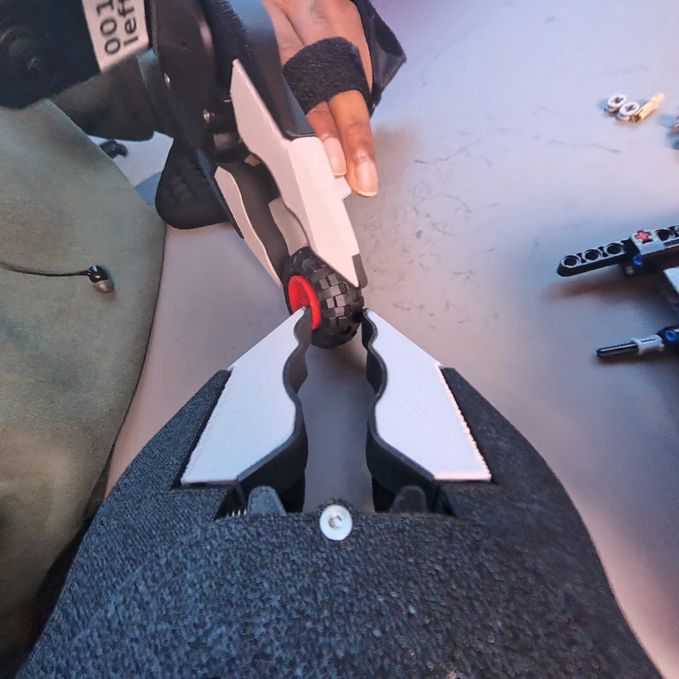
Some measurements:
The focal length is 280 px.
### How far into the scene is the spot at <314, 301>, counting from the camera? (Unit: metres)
0.142 metres

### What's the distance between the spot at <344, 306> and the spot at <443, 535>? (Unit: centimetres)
10.4 centimetres

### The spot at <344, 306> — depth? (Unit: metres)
0.139 metres

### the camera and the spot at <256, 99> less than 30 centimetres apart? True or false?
true

